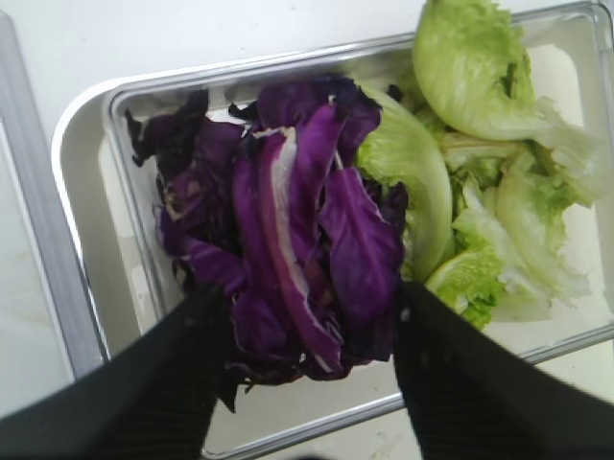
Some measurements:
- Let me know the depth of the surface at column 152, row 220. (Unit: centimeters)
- About 16.3 centimeters from the camera.
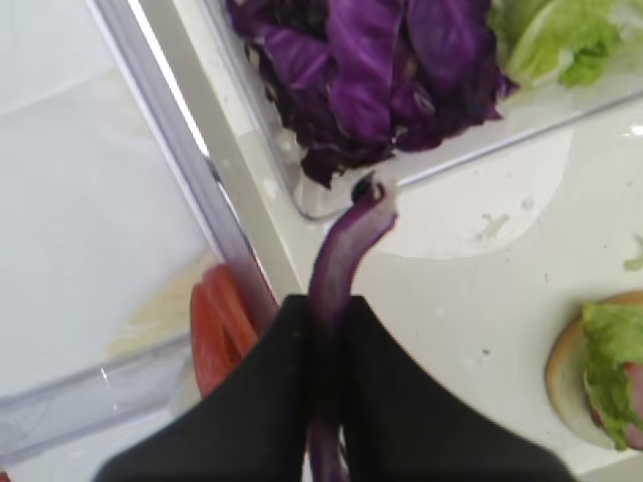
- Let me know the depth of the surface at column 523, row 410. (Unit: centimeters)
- About 26.9 centimeters from the camera.
